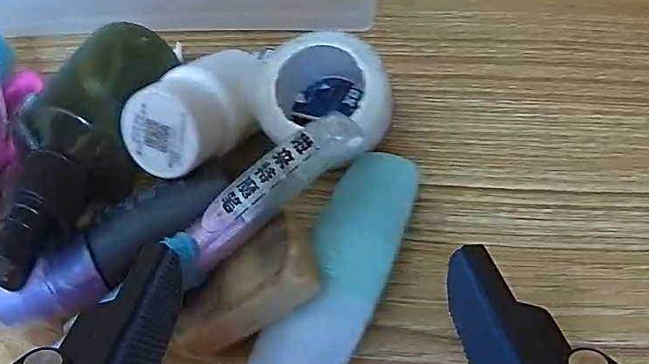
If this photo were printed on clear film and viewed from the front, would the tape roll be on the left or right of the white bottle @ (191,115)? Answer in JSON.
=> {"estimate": "right"}
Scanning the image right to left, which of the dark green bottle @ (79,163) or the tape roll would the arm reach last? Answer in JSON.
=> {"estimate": "the dark green bottle"}
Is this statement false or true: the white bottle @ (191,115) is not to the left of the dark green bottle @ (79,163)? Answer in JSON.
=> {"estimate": "true"}
